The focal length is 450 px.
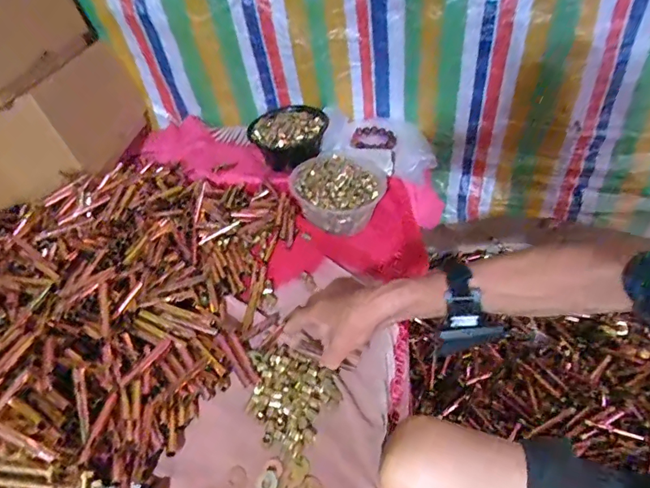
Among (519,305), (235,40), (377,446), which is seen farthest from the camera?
(235,40)

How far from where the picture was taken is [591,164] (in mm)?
983

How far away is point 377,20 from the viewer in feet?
2.730

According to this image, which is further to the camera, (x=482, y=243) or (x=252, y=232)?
(x=482, y=243)

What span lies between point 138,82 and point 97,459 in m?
0.796

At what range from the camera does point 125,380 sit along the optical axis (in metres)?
0.559

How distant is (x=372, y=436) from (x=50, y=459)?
0.334 metres

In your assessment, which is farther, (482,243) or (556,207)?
(482,243)

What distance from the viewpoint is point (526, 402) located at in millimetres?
851

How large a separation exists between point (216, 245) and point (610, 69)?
0.818 meters

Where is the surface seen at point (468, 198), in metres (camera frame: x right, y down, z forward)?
(0.351, -0.112, 1.103)

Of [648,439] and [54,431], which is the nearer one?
[54,431]

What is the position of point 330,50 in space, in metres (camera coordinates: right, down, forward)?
(0.011, -0.389, 0.905)

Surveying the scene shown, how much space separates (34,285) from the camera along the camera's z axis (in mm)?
646

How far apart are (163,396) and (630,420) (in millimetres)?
796

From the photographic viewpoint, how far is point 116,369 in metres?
0.557

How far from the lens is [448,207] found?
111.8 cm

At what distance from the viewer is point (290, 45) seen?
894 mm

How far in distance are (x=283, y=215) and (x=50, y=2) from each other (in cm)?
57.8

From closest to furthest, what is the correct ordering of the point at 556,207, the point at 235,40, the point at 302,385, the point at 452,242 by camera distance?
the point at 302,385 < the point at 235,40 < the point at 556,207 < the point at 452,242

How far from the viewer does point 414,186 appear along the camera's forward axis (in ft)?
3.278

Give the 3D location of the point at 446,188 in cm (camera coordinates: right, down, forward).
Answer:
(31.7, -14.5, 116.9)

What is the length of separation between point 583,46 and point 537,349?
617mm
